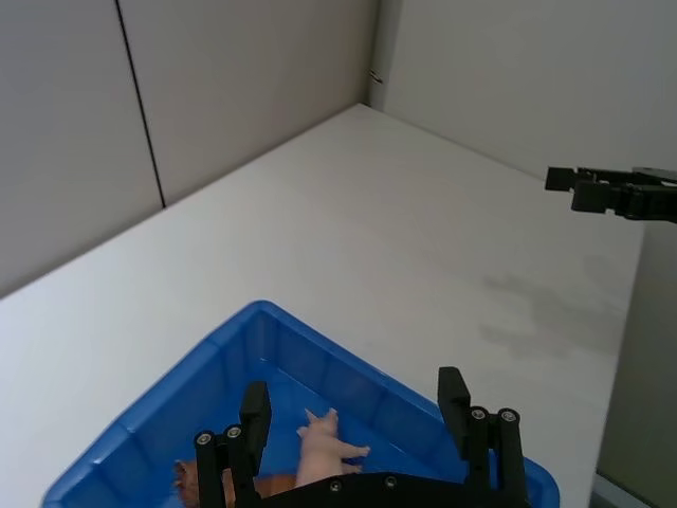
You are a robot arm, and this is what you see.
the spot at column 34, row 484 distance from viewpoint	11 inches
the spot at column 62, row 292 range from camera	14 inches
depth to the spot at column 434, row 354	16 inches
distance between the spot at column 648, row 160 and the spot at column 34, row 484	33 inches
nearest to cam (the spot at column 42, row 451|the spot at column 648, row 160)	the spot at column 42, row 451
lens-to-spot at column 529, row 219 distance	24 inches
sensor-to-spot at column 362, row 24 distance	27 inches
